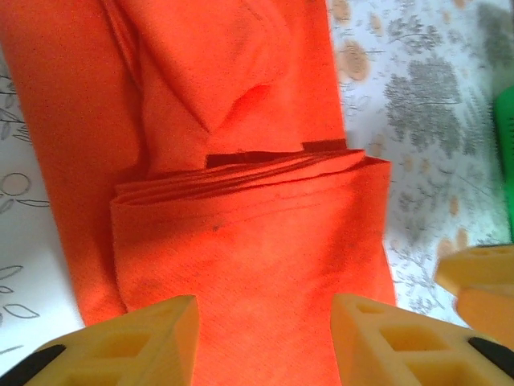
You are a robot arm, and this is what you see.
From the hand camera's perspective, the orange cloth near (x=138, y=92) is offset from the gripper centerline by 2.1in up.
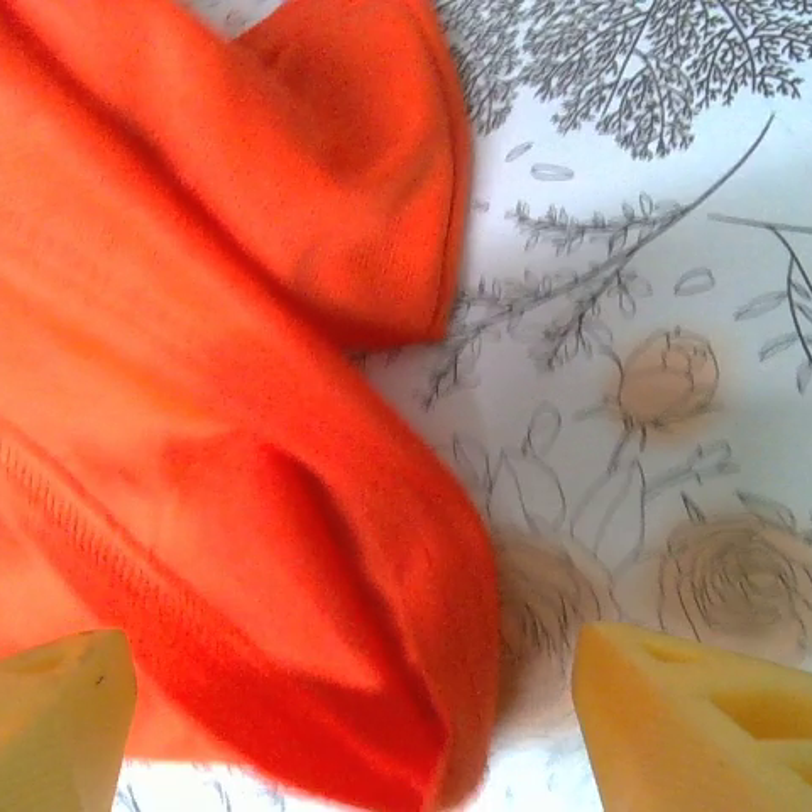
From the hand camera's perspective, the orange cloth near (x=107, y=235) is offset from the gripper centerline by 1.9in up.
